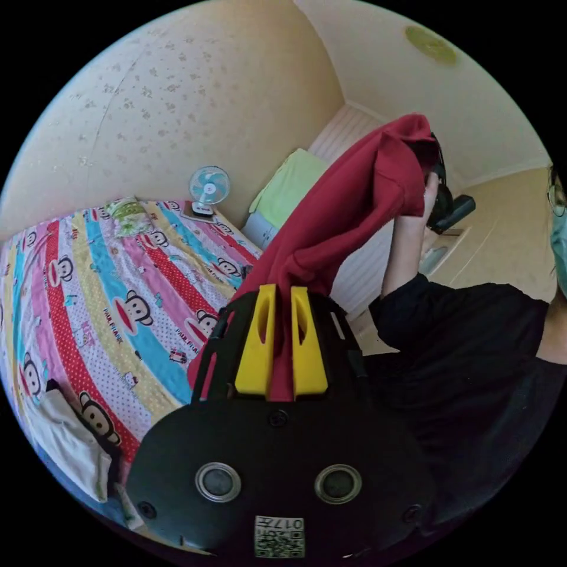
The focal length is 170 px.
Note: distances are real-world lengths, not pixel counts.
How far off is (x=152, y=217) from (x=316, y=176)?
1.868 m

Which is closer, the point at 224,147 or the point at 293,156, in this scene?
the point at 224,147

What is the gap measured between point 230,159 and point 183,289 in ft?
4.501

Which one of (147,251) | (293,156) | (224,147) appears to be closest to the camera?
(147,251)

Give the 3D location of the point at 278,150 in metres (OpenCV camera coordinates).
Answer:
(-0.104, -1.689, 1.607)

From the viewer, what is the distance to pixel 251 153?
1.392 m

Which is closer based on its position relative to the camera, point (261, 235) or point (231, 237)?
point (231, 237)

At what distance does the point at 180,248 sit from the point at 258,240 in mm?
1461

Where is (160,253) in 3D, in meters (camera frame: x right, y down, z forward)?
(-0.731, -0.205, 0.784)

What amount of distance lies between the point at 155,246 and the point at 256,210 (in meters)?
1.640

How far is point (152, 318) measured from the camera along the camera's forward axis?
558 millimetres

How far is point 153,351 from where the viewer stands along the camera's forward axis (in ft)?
1.573

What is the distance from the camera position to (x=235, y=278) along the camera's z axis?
3.342ft

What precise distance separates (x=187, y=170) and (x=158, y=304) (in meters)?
1.191

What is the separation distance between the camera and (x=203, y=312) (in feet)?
2.413

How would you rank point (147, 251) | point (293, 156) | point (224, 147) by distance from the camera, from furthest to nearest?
point (293, 156) → point (224, 147) → point (147, 251)

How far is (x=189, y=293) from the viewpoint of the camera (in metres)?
0.744

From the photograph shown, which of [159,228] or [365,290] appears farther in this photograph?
[365,290]

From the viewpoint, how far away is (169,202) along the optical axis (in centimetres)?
112.3

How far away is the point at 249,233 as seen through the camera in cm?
228.3

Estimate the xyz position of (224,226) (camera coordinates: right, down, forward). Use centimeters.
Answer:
(-55.9, -55.7, 135.8)

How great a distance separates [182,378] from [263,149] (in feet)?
6.920

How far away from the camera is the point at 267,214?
2102mm
